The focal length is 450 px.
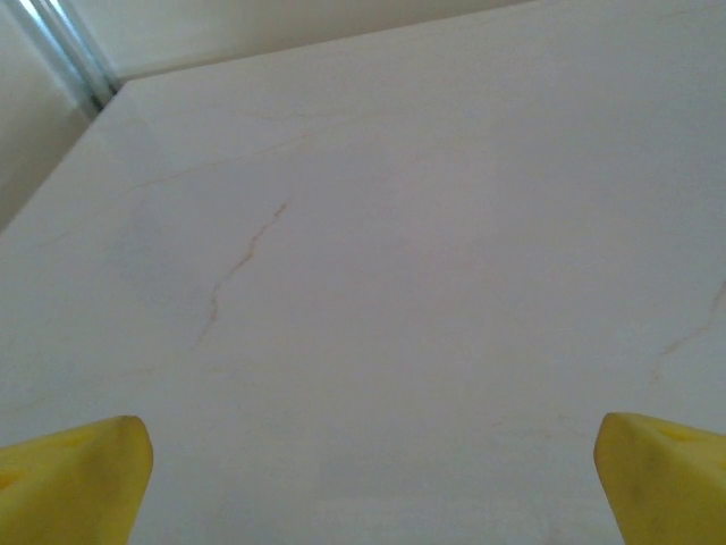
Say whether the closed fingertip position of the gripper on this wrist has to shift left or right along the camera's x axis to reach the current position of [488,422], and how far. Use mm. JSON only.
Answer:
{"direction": "right", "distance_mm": 40}

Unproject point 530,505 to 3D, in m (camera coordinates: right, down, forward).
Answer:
(0.050, 0.069, 0.131)

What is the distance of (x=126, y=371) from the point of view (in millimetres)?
197

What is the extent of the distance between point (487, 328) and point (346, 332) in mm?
57

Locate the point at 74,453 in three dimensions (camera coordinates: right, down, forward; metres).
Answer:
(-0.048, 0.030, 0.074)

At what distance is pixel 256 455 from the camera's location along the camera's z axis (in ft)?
0.522

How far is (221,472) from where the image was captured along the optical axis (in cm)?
15.7

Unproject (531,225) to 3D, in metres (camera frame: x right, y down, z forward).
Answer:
(0.077, -0.021, 0.203)

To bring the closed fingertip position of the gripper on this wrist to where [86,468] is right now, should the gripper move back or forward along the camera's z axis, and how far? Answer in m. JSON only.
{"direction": "back", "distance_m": 0.018}

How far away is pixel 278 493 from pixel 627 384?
12.3 cm

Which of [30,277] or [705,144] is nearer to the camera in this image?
[705,144]

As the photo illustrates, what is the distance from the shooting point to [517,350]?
0.540 ft

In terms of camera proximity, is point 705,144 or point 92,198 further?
point 92,198

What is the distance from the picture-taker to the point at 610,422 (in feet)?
0.290

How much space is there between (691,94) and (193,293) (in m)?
0.285

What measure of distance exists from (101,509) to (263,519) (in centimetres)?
7.7

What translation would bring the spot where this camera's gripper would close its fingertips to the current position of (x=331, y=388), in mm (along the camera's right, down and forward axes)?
(-14, 10, 77)

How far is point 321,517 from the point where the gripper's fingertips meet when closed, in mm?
66

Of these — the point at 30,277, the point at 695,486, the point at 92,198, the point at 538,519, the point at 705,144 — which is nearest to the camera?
the point at 695,486

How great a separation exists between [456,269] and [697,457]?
0.129 m

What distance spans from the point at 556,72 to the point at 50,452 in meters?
0.316

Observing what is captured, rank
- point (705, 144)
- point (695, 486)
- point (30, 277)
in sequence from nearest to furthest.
1. point (695, 486)
2. point (705, 144)
3. point (30, 277)

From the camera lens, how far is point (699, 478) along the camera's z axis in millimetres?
66

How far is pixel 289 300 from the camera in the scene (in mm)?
204

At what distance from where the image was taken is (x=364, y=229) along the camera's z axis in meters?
0.224

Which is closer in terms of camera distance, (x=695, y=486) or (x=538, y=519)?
(x=695, y=486)

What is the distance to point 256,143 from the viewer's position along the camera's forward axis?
0.996ft
